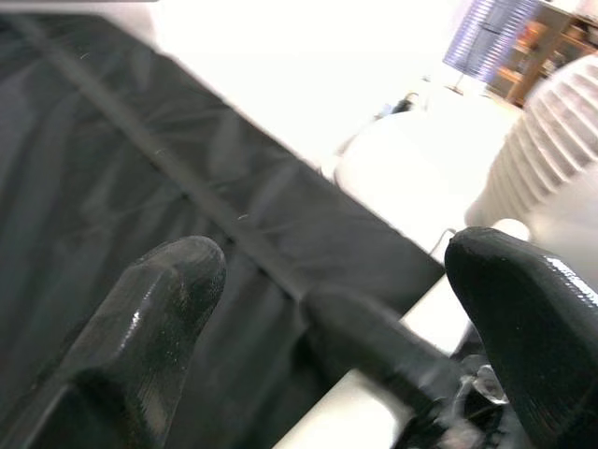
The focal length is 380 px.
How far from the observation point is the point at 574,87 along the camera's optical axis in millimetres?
273

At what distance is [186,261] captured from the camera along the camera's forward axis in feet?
0.262

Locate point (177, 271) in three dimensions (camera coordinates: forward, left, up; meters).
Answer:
(0.074, 0.024, -0.009)

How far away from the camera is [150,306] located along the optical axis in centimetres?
6.4

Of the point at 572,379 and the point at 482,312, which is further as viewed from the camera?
the point at 482,312

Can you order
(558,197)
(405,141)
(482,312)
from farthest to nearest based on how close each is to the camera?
(405,141) → (558,197) → (482,312)

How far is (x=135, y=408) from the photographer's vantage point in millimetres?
60

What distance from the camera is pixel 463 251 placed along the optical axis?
0.092m

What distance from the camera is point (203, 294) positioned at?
8.4cm

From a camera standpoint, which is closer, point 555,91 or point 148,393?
point 148,393

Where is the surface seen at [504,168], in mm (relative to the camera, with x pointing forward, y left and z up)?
(321, -171, 47)

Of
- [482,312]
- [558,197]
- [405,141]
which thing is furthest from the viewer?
[405,141]

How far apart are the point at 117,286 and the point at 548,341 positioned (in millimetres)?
75

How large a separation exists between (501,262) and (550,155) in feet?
0.826

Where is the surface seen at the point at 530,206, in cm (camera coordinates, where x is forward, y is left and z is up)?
(28.9, -17.4, 1.3)

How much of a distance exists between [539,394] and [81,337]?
0.077 m

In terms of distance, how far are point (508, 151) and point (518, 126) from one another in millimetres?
20

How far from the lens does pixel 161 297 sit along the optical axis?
0.067 metres

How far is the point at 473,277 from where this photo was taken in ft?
0.288

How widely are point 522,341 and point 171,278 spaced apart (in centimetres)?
6.7

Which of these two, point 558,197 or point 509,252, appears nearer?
point 509,252

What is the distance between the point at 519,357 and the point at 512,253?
0.065 ft

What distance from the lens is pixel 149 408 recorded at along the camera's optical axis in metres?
0.064
